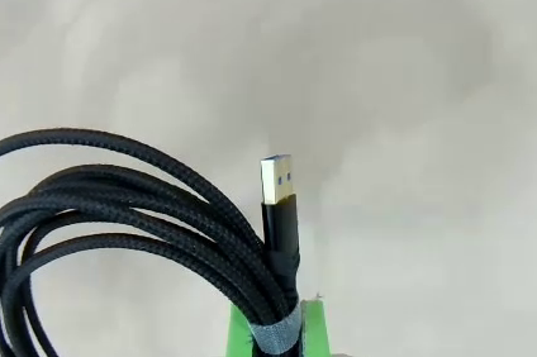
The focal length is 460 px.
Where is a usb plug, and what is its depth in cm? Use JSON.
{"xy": [275, 184], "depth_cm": 12.1}
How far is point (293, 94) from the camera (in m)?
0.196
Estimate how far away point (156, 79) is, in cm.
19.3
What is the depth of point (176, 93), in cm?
19.6
